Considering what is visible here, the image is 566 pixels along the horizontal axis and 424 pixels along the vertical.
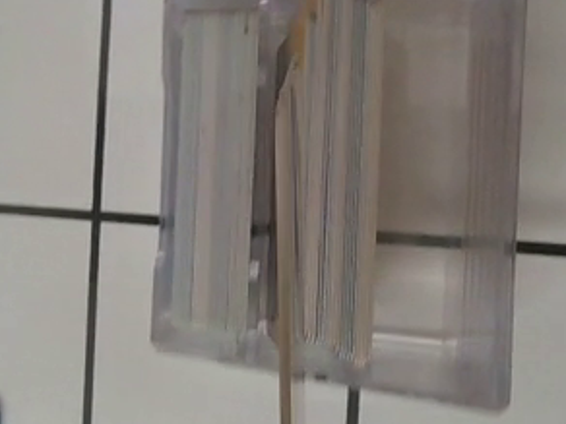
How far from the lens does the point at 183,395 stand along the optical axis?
0.267 m

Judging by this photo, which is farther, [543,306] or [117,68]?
[117,68]

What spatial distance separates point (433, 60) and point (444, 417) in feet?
0.358

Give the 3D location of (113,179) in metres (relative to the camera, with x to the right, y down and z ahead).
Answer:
(-0.061, -0.012, 0.275)

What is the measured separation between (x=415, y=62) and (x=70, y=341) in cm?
15.9

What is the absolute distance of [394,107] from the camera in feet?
0.783

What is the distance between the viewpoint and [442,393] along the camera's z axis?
235mm

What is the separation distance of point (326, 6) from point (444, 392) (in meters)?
0.123

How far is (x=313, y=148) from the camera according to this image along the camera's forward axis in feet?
0.605

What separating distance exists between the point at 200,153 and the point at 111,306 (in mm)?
98

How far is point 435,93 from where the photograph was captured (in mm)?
234

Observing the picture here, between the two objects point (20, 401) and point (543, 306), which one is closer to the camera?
point (543, 306)

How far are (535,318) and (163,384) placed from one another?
0.418ft

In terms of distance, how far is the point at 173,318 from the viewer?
8.27 inches

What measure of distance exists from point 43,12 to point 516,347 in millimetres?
205

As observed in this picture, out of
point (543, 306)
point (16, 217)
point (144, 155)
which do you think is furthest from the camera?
point (16, 217)

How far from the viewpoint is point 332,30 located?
0.600ft

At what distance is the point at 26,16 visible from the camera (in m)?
0.288

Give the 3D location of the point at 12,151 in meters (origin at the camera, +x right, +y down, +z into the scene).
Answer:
(-0.104, -0.023, 0.291)

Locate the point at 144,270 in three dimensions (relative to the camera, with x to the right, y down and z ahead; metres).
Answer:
(-0.049, 0.021, 0.272)

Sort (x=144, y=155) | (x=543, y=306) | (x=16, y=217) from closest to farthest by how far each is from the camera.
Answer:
(x=543, y=306)
(x=144, y=155)
(x=16, y=217)

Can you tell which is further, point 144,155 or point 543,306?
point 144,155

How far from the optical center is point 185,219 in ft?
0.668
